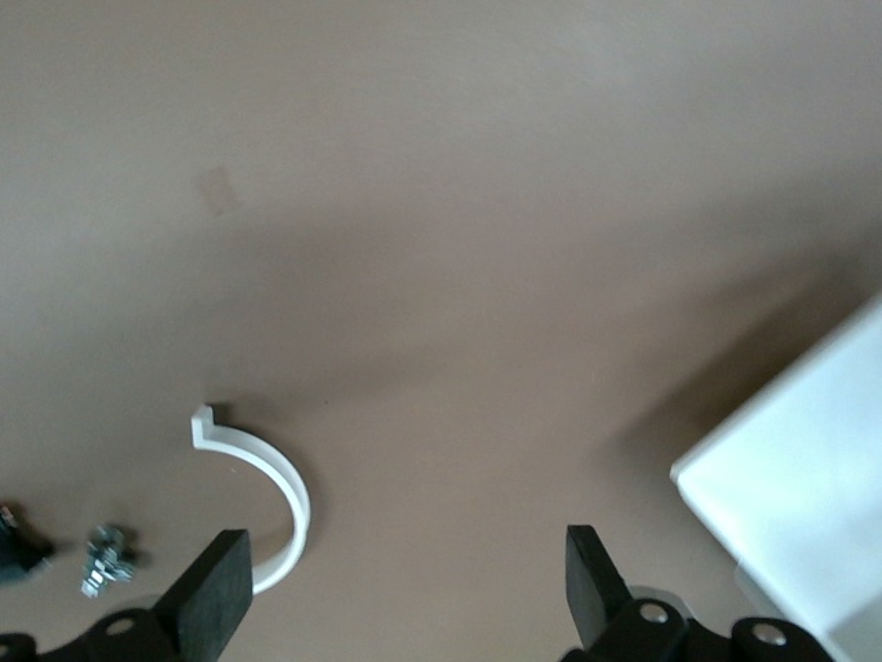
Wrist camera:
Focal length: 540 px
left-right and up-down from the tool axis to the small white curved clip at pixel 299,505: 11 centimeters left, then 10 centimeters down
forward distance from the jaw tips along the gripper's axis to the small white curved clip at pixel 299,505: 26 centimeters
